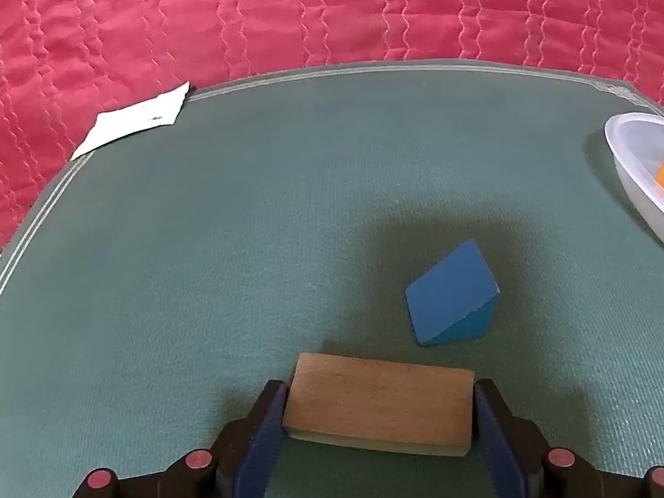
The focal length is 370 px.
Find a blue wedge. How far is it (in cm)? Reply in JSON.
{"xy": [452, 293], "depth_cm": 13.7}
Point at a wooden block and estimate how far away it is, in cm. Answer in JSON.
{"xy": [379, 411], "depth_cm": 10.8}
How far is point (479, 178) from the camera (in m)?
0.217
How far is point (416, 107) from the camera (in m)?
0.291
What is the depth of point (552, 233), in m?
0.184
